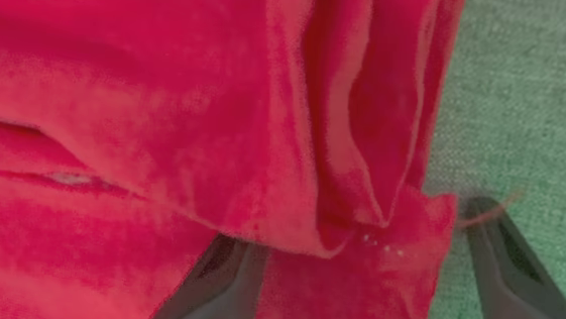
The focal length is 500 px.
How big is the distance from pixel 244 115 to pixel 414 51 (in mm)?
32

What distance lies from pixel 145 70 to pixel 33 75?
0.020 m

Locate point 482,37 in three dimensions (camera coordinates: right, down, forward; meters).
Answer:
(0.035, -0.022, 0.083)

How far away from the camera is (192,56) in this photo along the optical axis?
9.3 cm

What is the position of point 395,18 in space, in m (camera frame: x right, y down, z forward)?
(0.019, -0.023, 0.080)

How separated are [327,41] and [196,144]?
31 mm

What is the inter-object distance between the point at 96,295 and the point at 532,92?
0.307 ft

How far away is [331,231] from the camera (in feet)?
0.302

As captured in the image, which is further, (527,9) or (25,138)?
(25,138)

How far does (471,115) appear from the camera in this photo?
87 mm

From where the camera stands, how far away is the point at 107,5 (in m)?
0.092

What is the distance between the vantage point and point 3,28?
9.9 centimetres

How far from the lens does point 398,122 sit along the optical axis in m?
0.085

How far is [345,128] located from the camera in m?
0.085

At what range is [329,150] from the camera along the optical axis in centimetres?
8.6

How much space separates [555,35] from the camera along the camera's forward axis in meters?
0.080

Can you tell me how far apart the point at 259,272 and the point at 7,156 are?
0.054 m

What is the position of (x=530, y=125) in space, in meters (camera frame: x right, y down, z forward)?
(0.045, -0.006, 0.085)

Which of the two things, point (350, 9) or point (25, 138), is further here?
point (25, 138)

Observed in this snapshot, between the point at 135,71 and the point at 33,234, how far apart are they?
0.042 metres
